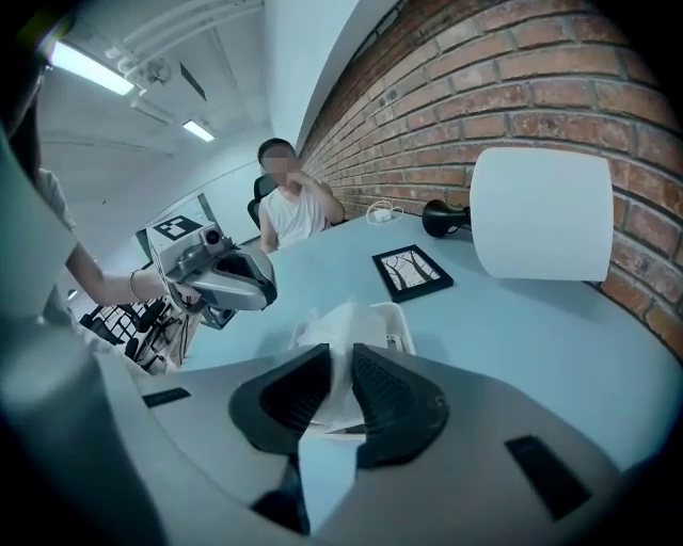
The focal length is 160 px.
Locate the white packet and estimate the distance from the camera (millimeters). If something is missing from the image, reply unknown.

x=338, y=323, 129 millimetres

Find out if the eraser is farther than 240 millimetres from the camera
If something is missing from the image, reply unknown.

unknown

